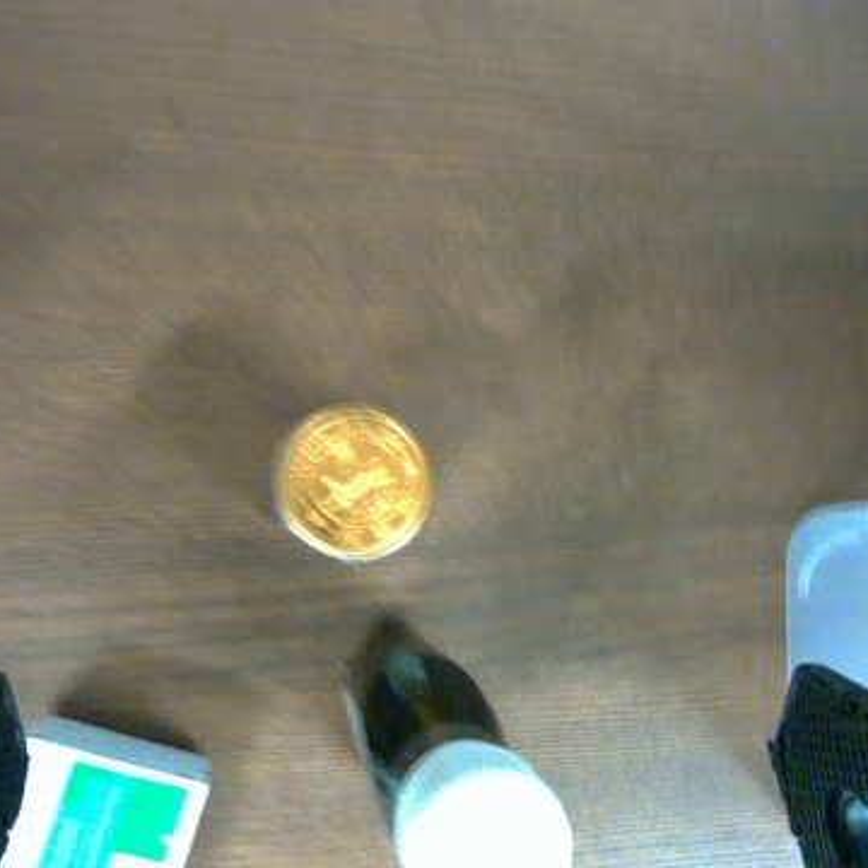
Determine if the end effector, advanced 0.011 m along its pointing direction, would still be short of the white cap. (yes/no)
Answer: yes
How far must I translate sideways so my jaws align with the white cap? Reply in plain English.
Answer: 0.013 m to the right, more or less.
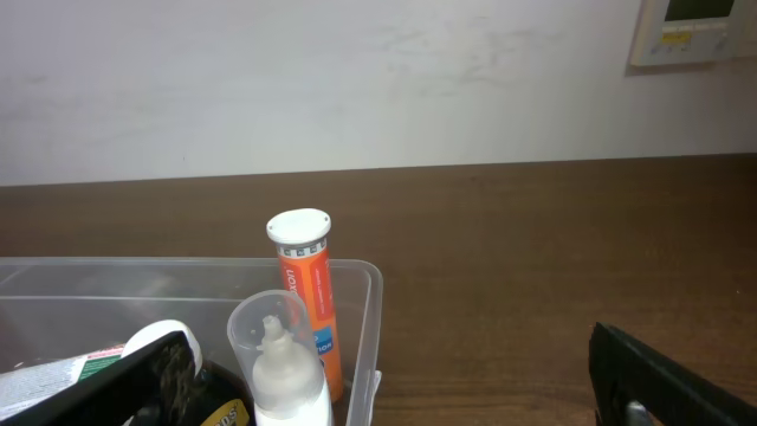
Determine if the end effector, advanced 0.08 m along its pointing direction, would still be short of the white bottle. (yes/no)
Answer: no
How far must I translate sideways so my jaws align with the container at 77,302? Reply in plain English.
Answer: 0.219 m to the left, more or less.
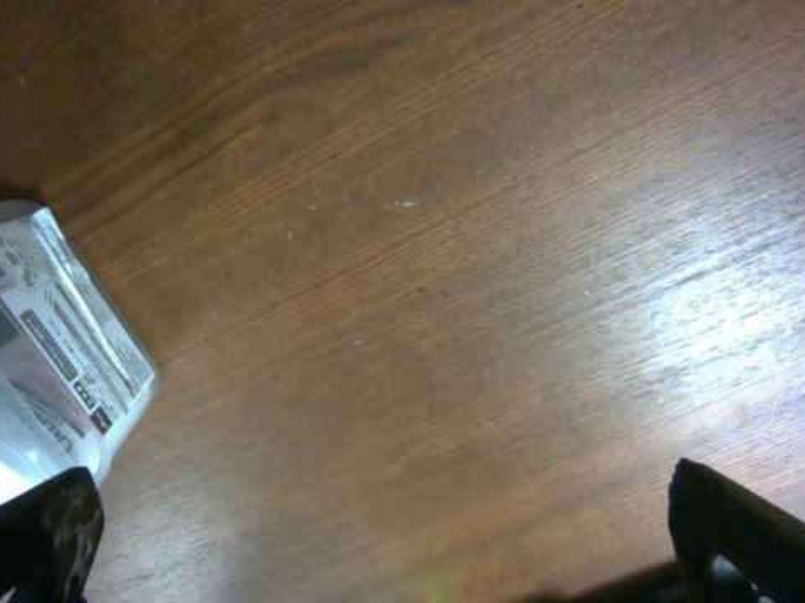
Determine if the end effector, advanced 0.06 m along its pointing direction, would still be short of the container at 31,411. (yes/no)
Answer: yes
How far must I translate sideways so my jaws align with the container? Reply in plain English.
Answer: 0.113 m to the left, more or less.
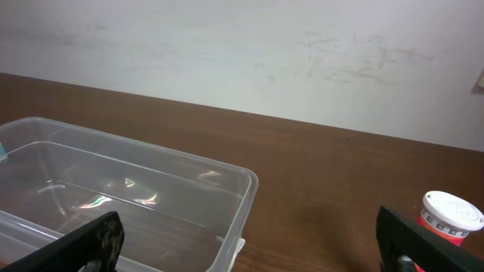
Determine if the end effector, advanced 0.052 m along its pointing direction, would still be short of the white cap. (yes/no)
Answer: yes
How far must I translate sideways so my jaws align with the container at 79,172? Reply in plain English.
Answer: 0.219 m to the left, more or less.
